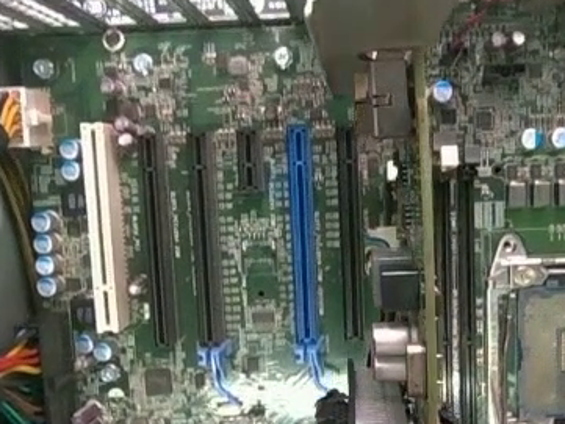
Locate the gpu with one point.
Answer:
(424, 221)

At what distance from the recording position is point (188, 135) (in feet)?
0.838

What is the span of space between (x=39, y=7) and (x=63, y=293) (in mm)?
118

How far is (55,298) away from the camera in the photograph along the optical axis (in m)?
0.275

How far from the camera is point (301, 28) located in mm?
258

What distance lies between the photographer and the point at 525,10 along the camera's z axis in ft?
0.792

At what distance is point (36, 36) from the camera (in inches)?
10.58

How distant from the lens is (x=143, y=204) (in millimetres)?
268

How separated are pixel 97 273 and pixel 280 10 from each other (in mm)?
128

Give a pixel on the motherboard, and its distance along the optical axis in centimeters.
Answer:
(241, 254), 26.6 centimeters

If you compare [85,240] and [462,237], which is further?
[85,240]

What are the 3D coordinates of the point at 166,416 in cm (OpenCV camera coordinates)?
(-5.0, 9.0, 27.5)

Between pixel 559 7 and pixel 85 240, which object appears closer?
pixel 559 7

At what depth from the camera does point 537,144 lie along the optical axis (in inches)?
9.76

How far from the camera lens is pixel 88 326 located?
0.898 feet

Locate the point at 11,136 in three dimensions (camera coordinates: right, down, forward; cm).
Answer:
(-10.1, -2.8, 24.3)

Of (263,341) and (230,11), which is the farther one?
(263,341)
